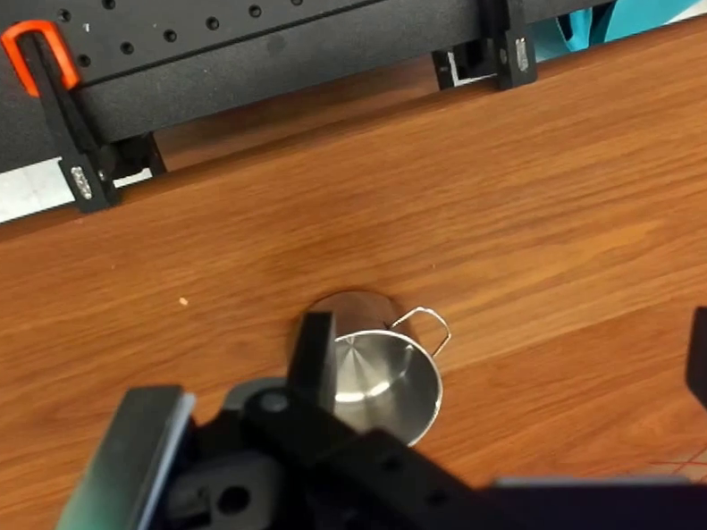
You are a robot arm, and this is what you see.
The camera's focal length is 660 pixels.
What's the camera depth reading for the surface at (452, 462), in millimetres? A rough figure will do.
511
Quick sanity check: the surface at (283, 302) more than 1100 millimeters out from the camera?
No.
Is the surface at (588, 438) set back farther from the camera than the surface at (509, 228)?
Yes.
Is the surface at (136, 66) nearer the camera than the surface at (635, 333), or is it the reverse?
surface at (136, 66)
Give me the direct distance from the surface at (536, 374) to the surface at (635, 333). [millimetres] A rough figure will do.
82
